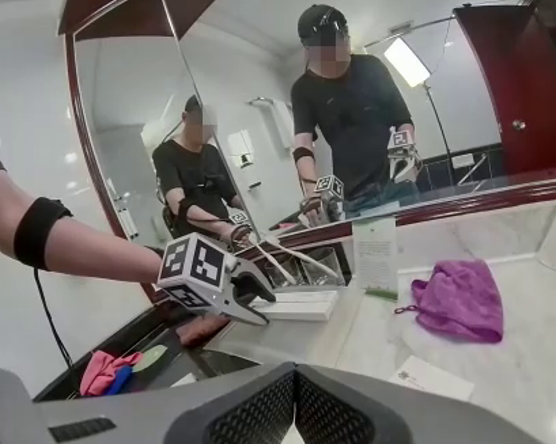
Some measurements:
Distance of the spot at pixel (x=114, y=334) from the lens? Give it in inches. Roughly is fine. 18 inches
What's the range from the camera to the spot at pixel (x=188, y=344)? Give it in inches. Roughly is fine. 17 inches
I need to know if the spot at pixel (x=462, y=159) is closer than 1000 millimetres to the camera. No
